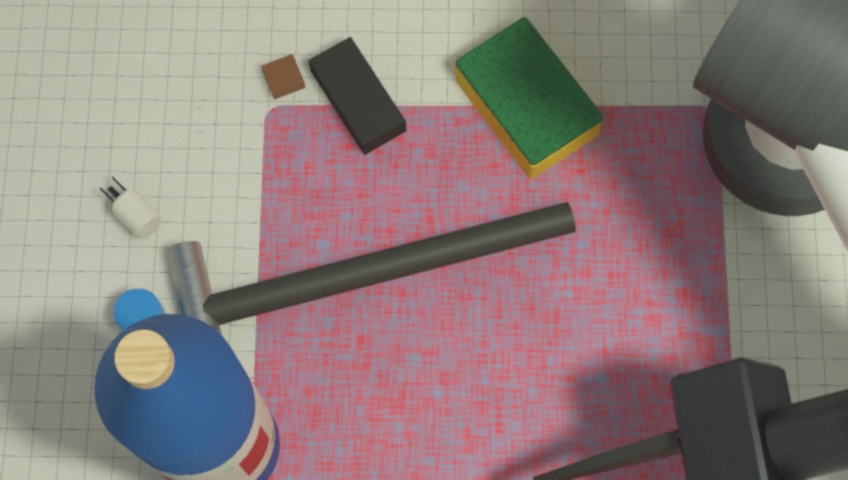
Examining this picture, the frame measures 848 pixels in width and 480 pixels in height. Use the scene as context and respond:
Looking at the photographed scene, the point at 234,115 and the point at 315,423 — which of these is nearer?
the point at 315,423

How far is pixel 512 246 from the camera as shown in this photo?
1133 mm

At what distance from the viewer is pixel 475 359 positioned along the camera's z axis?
1124 millimetres

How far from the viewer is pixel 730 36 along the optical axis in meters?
0.771

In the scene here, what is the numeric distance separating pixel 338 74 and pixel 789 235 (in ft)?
1.236

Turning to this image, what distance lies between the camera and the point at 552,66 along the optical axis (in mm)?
1153

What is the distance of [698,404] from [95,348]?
481 mm

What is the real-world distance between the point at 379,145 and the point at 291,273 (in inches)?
5.08

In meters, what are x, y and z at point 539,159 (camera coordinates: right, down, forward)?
(0.089, -0.062, 1.130)

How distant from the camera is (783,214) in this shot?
1.148 metres

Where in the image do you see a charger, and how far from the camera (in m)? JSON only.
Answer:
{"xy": [134, 211], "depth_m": 1.129}

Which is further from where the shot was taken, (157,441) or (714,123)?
(714,123)

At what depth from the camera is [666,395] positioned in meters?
1.115

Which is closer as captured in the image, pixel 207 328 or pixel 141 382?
pixel 141 382

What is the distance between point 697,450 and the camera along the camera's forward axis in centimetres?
89.1

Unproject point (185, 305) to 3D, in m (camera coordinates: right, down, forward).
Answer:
(-0.181, 0.050, 1.114)

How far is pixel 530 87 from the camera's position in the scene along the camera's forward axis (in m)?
1.148

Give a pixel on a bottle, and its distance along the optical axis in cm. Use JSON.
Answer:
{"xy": [185, 402], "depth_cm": 84.5}

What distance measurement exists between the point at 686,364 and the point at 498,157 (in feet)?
0.720
